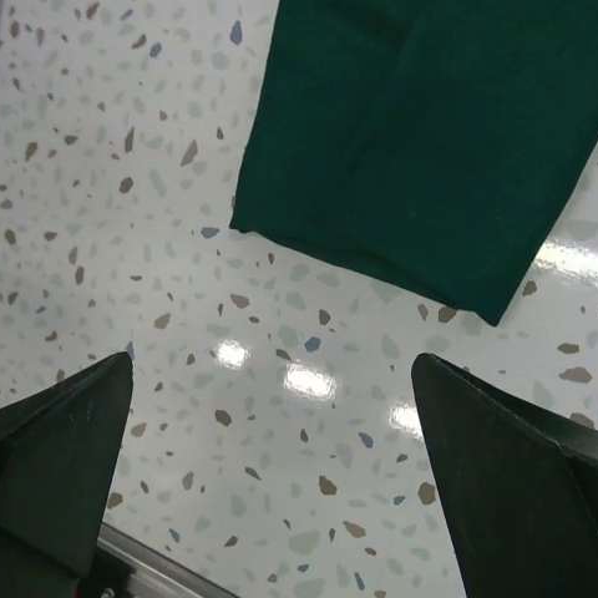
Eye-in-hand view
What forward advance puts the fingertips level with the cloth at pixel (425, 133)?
25.1 cm
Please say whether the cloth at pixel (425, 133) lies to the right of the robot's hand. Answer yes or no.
Yes
